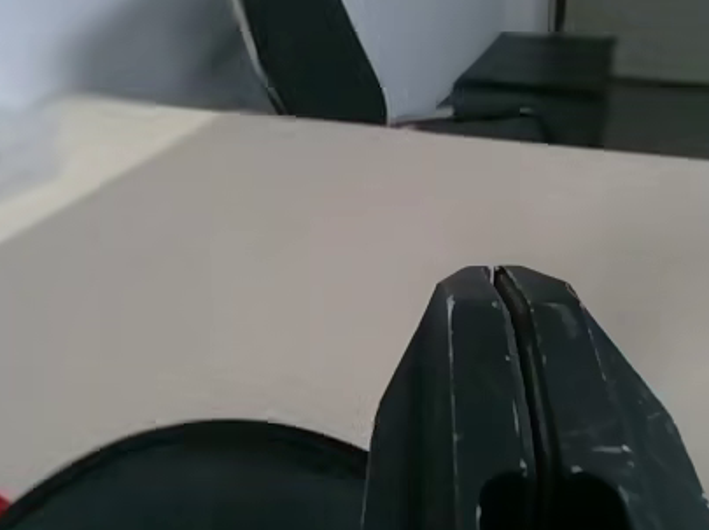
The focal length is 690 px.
| Distance (the point at (x=375, y=446), the point at (x=692, y=501)) (m) | 0.03 |
| sensor-to-point at (x=589, y=385) distance (m) | 0.07 |
| the point at (x=485, y=415) range from camera (m) | 0.07 |
| the point at (x=454, y=352) distance to camera (m) | 0.07 |
| distance from the point at (x=513, y=310) to the point at (x=454, y=352) (m) | 0.01 |
| camera-to-point at (x=513, y=310) distance (m) | 0.08 |
| the point at (x=692, y=501) depth estimate (m) | 0.06 |
